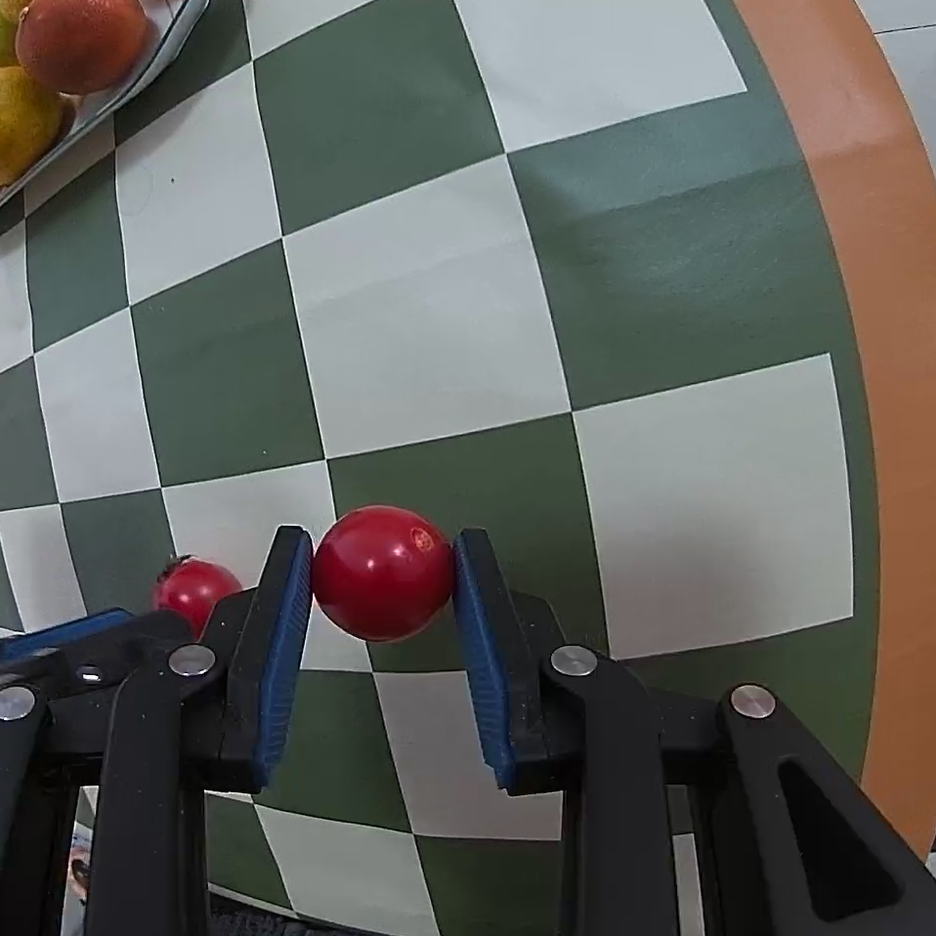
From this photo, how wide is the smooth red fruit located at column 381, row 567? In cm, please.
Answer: 2.8
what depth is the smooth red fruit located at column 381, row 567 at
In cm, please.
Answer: 11.5
